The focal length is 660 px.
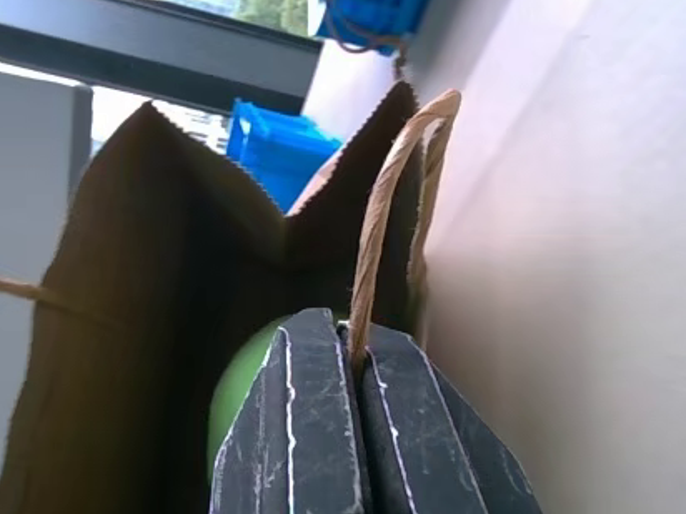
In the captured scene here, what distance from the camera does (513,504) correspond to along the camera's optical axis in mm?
63

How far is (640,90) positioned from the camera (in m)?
0.188

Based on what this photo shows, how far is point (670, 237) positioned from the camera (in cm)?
16.5

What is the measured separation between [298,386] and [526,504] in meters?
0.025

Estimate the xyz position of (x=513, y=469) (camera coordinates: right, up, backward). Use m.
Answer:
(0.017, -0.021, -0.067)

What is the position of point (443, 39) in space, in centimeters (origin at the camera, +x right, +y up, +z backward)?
(5.2, 11.3, -34.7)

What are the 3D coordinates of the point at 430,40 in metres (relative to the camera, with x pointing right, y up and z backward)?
(0.048, 0.119, -0.367)

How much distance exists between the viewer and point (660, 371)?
6.20 inches

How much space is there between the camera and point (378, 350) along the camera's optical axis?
0.078 metres

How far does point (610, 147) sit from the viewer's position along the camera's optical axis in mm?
195

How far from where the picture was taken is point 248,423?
0.067 m

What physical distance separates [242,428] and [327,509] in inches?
0.56

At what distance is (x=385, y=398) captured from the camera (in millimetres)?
70

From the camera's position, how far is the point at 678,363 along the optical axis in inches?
6.04
